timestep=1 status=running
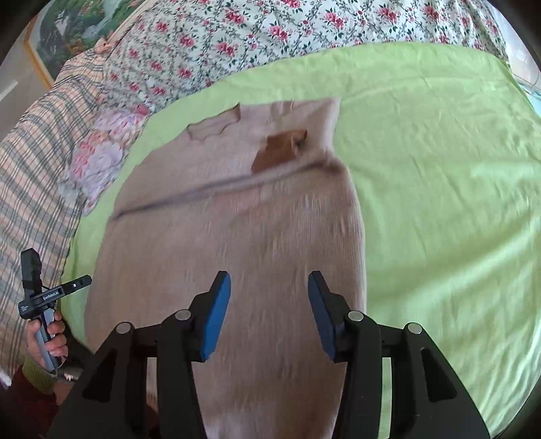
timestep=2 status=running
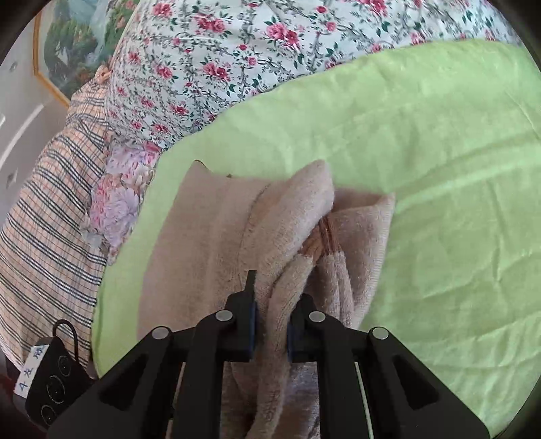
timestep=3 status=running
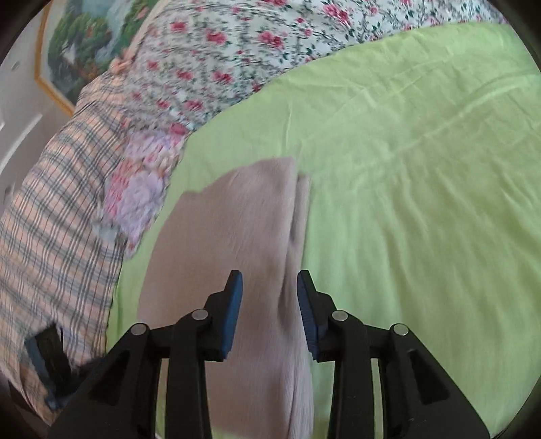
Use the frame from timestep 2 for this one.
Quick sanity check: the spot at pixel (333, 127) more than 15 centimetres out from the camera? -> Yep.
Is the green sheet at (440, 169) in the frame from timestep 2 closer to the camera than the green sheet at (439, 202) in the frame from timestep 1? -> Yep.
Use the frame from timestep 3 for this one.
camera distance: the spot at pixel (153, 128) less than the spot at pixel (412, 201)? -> Nope.
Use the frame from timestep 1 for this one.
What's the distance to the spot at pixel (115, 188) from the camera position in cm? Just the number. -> 48.7
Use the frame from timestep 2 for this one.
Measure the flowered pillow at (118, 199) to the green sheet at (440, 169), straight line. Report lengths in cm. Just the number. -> 75.5
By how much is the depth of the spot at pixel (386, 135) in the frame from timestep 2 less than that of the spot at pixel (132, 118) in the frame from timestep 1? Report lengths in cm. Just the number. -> 40.3
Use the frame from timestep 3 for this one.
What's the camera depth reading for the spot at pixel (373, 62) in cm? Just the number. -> 22.1
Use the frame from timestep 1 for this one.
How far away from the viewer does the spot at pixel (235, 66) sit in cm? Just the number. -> 42.4
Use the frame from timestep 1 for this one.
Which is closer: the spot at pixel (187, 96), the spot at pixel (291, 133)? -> spot at pixel (291, 133)
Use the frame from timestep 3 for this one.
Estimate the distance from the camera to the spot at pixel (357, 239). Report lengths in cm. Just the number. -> 16.7
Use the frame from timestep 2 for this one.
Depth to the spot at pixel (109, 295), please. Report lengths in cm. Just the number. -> 44.2
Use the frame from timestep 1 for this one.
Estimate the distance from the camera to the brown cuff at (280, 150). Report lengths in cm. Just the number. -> 24.8
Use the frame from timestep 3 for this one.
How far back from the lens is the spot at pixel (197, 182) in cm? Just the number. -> 42.8
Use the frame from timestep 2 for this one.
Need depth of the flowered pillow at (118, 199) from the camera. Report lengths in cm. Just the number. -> 55.0
